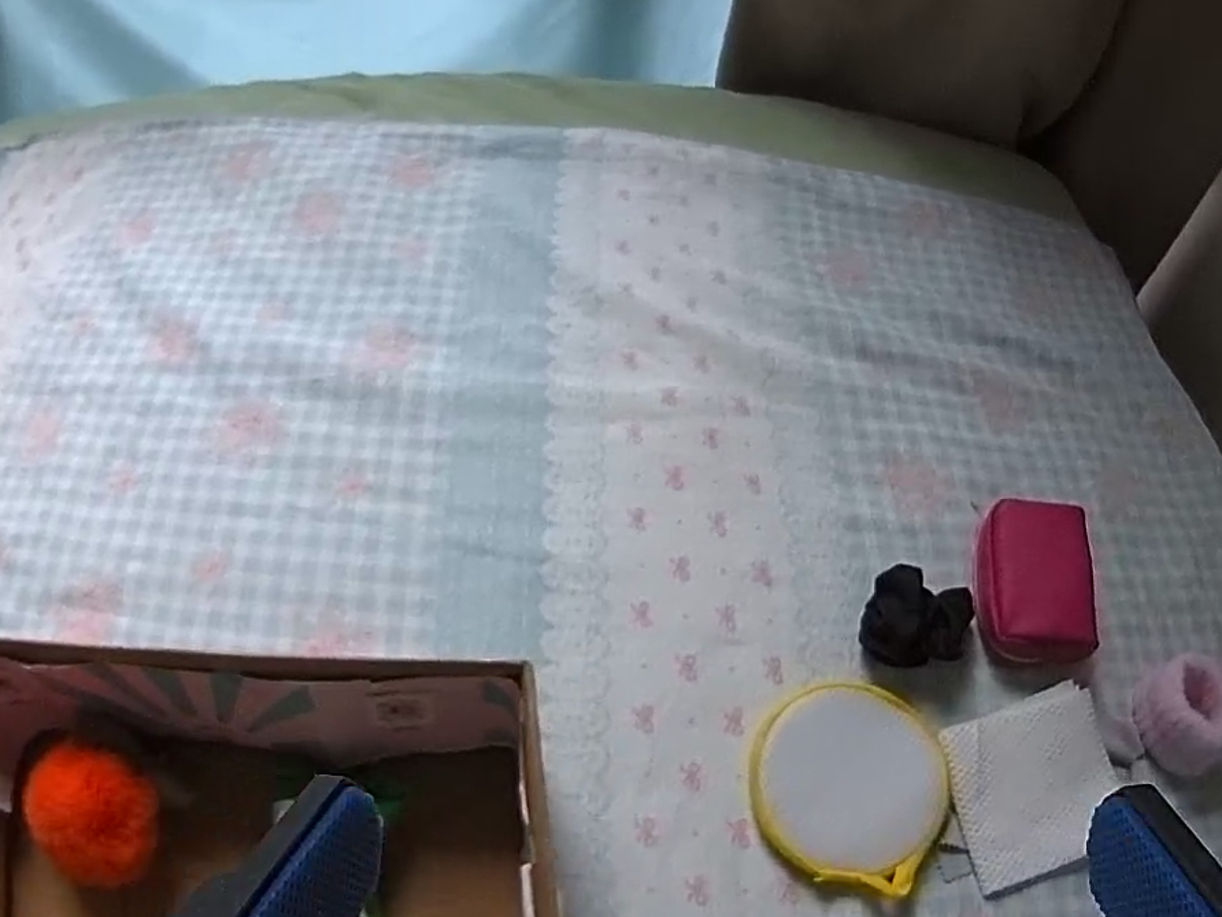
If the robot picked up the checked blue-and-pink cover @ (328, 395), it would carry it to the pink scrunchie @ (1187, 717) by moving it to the right in the frame.
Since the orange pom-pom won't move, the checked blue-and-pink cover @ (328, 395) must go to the left in the image to meet it.
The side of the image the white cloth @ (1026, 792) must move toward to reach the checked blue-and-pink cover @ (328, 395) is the left.
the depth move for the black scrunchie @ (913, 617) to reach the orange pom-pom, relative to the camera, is closer
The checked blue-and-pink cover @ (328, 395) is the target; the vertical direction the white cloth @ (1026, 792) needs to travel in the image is up.
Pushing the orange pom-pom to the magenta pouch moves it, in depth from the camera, farther
